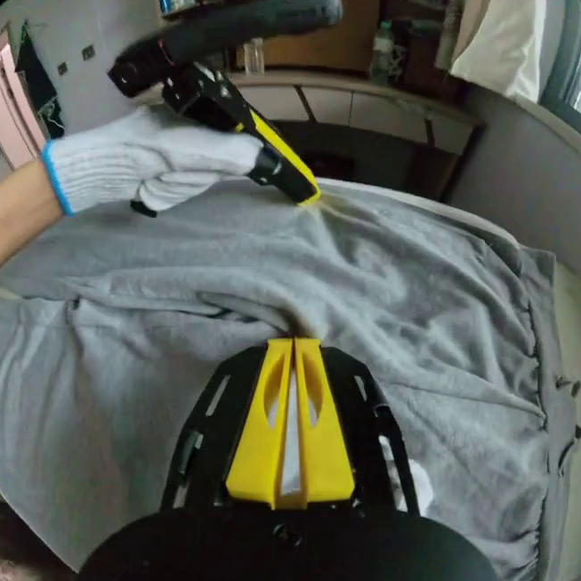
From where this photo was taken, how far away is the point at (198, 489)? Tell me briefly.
The camera is 4.8 cm from the point at (198, 489).
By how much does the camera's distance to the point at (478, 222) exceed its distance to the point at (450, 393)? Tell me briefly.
That's about 11.3 cm.
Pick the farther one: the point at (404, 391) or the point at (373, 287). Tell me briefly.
The point at (373, 287), by depth.
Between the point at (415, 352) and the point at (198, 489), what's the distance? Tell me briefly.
My estimate is 16.5 cm.
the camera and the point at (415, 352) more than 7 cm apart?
Yes
